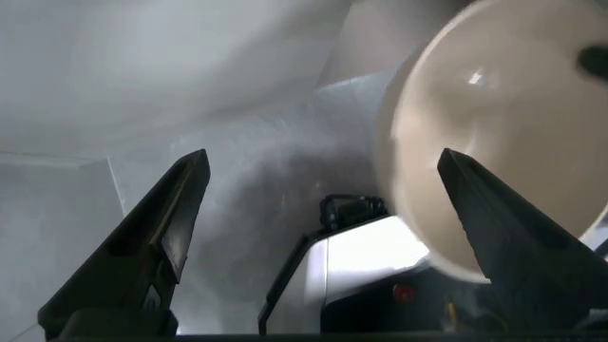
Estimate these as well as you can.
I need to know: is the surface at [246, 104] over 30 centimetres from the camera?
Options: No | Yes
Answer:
Yes
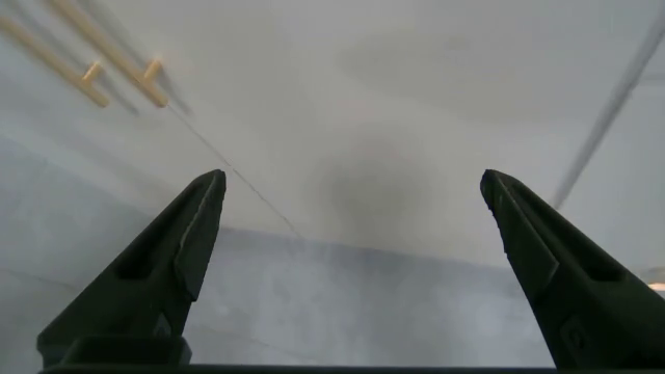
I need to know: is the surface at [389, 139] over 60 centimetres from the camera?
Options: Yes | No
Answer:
No
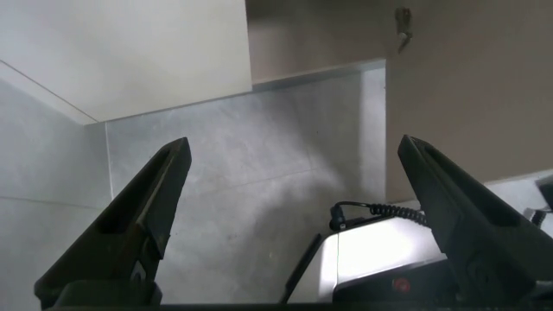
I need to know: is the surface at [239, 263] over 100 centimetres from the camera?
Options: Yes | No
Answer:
No
